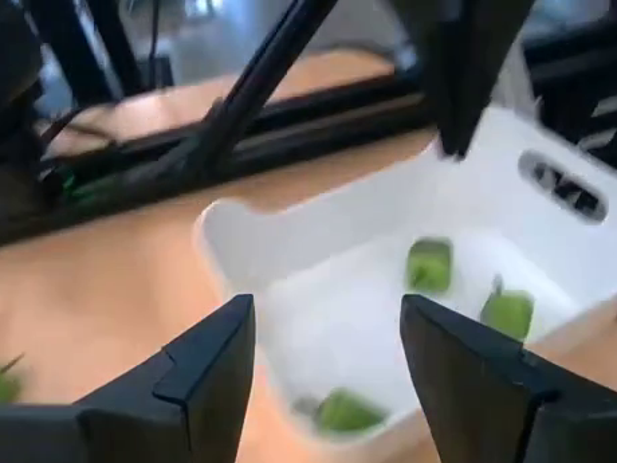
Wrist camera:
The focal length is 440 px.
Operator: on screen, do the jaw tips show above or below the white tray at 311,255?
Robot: below
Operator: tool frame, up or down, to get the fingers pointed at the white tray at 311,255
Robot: down
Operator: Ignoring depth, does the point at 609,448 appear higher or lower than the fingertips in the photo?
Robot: lower
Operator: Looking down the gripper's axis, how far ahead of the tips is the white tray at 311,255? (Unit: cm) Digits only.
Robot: 17.1
